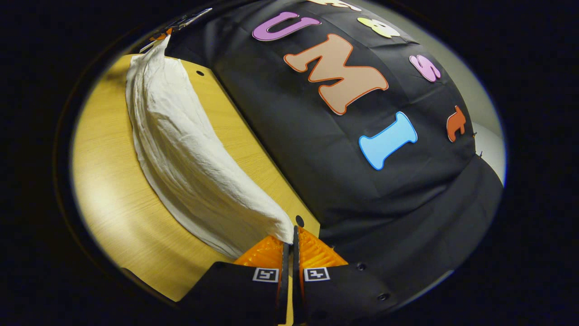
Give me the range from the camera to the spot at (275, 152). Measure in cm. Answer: About 63.3 cm from the camera.
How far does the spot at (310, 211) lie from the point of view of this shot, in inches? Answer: The depth is 27.3 in.
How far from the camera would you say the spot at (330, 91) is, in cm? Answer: Estimated at 48.6 cm.
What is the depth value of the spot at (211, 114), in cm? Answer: Depth: 43.3 cm.
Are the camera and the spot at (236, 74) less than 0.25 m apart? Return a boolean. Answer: False
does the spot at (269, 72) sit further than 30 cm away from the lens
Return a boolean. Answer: True
